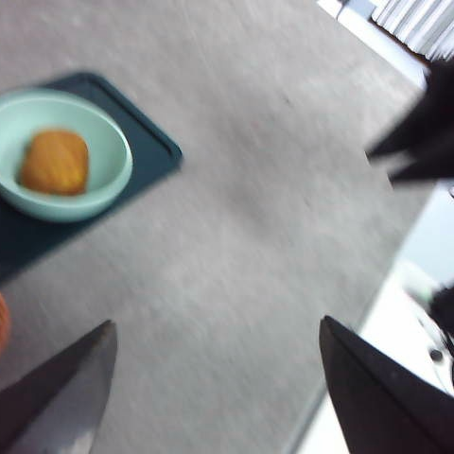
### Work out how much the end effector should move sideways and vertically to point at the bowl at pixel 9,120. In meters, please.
Left by 0.184 meters, then up by 0.027 meters

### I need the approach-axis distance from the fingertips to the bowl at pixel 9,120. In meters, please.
0.281 meters

